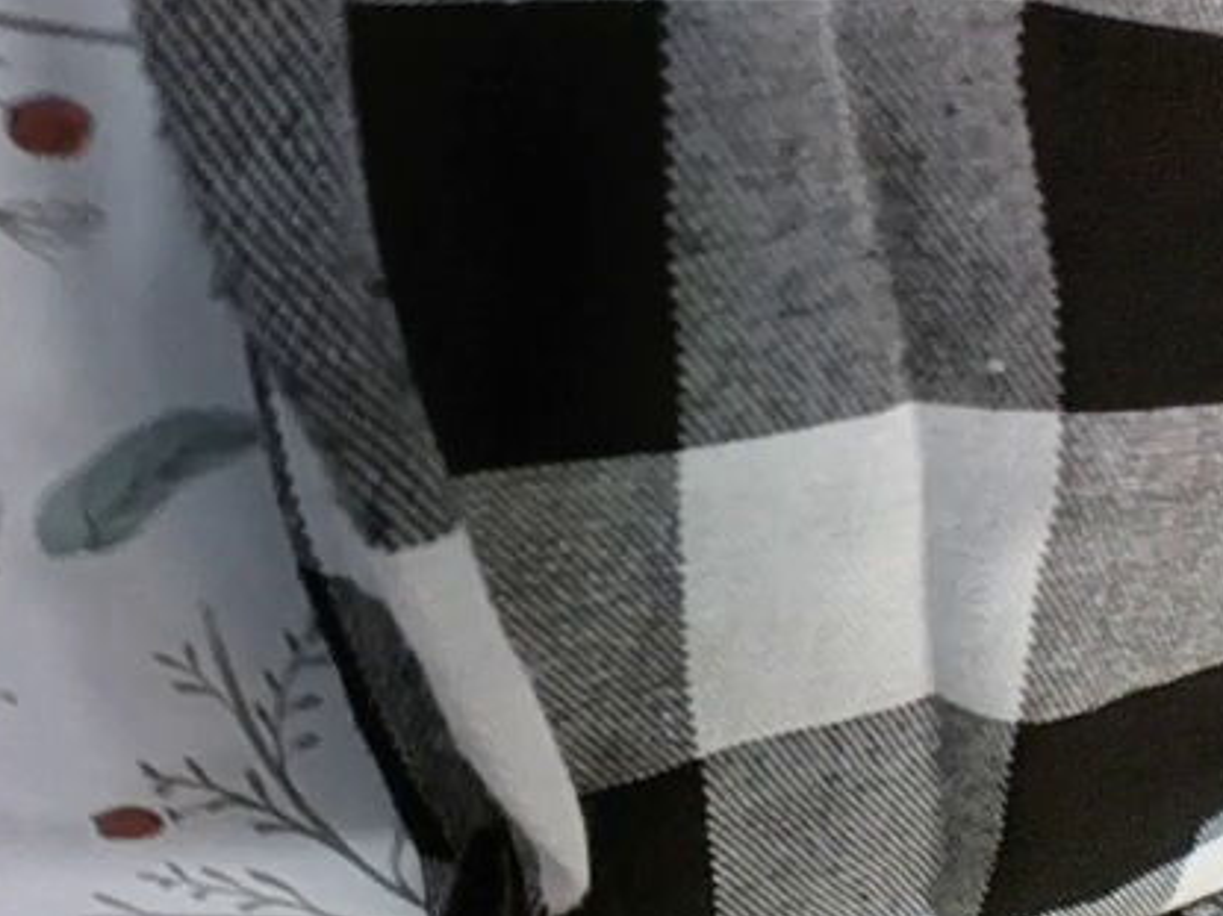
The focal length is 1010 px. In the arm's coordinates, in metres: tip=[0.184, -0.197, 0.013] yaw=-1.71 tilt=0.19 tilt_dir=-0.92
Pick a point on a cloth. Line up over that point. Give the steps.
Cloth: at (826, 148)
Where the gripper would land: (514, 778)
Gap right in the picture ≈ 0.032 m
Gap up in the picture ≈ 0.068 m
Picture right, in the arm's axes = (cos(yaw), sin(yaw)) = (cos(-1.71), sin(-1.71)) = (-0.139, -0.990)
Picture up, in the arm's axes = (-sin(yaw), cos(yaw)) = (0.990, -0.139)
Move = gap right · picture right + gap up · picture up = 0.032 · (-0.139, -0.990) + 0.068 · (0.990, -0.139) = (0.063, -0.041) m
Target = tip + move = (0.184, -0.197) + (0.063, -0.041) = (0.247, -0.238) m
Length of the move = √(0.063² + (-0.041)²) = 0.075 m
Lined up before the move (within 0.02 m)? 0.075 ≥ 0.02, so no
